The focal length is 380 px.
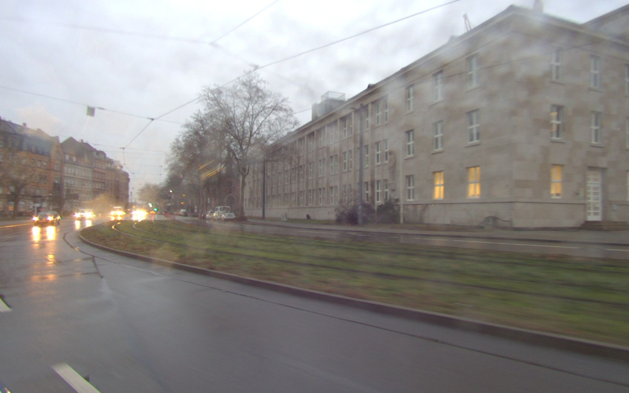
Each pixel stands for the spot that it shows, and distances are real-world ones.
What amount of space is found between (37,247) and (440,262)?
15.3m

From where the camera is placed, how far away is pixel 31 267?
9.83 metres

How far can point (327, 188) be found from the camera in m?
45.2

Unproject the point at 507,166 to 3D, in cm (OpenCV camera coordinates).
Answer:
(1105, -166, 2243)

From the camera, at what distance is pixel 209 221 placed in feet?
201

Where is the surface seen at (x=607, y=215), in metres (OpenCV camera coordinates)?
(18.78, 1.19, 25.21)

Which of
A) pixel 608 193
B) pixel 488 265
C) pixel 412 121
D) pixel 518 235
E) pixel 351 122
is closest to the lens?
pixel 488 265

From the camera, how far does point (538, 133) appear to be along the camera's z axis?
74.9 feet

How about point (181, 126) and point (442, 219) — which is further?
point (181, 126)

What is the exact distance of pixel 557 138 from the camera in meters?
23.3

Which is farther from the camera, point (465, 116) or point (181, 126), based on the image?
point (181, 126)

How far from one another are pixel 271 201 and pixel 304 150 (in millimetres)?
16065

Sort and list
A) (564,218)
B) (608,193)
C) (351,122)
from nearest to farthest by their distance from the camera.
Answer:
(564,218) < (608,193) < (351,122)

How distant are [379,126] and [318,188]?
1485cm

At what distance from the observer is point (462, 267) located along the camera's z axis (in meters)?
9.24

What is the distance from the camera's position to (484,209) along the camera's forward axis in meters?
23.8

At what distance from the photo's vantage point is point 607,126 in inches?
995

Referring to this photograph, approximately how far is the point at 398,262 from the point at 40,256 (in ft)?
37.4

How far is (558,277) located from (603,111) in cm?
2310

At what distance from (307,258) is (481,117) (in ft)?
59.4

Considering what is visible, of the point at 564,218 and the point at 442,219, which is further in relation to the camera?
the point at 442,219

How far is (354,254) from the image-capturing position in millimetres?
12018

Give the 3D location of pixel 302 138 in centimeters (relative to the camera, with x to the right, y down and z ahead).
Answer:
(-165, -774, 5335)
